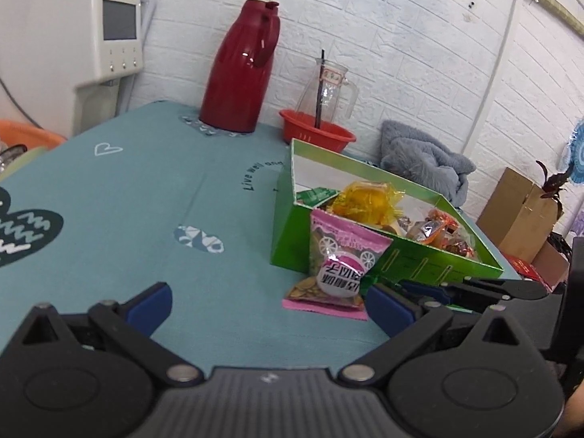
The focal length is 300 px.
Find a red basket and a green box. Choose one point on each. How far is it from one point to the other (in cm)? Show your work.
Red basket: pixel (330, 137), depth ~ 58.4 cm
Green box: pixel (406, 260), depth ~ 27.0 cm
Offset across the image ~ 20.0 cm
Depth offset = 58.4 - 27.0 = 31.4 cm
Distance = sqrt(offset across the image**2 + depth offset**2) = sqrt(20.0**2 + 31.4**2) = 37.2 cm
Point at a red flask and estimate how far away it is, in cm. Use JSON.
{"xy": [239, 78], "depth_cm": 57.5}
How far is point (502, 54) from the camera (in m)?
0.593
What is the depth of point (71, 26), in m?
0.409
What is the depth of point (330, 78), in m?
0.595
